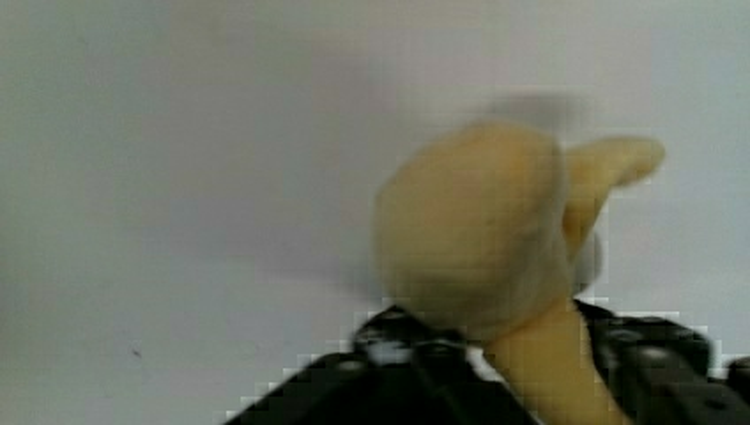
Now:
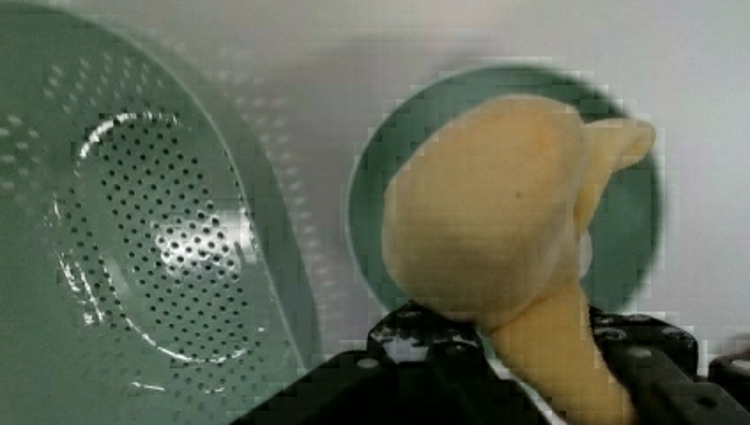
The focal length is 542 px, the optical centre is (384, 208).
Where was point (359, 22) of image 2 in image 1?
out of view
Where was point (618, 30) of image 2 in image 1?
out of view
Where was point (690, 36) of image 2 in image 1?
out of view
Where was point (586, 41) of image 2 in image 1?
out of view
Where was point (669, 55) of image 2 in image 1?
out of view
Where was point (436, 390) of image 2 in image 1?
on the gripper
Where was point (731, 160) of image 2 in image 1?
out of view
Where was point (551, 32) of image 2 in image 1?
out of view
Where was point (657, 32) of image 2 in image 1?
out of view
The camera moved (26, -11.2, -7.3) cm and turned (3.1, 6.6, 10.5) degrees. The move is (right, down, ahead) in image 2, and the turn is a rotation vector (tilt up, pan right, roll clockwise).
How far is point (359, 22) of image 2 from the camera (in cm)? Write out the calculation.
In image 1: out of view, so can't triangulate
Depth by eye ≈ 30.6 cm
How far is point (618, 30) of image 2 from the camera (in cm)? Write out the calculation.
In image 1: out of view, so can't triangulate
Depth by eye ≈ 30.3 cm
